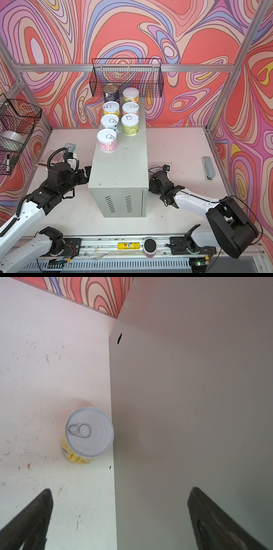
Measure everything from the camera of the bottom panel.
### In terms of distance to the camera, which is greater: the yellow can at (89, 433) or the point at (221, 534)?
the yellow can at (89, 433)

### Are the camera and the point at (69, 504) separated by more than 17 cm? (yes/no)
yes

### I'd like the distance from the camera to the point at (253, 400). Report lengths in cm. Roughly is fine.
~11 cm

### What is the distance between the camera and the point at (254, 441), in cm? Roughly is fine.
~10 cm

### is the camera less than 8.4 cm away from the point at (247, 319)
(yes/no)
no

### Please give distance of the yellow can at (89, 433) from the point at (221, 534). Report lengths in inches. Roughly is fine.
~7 in

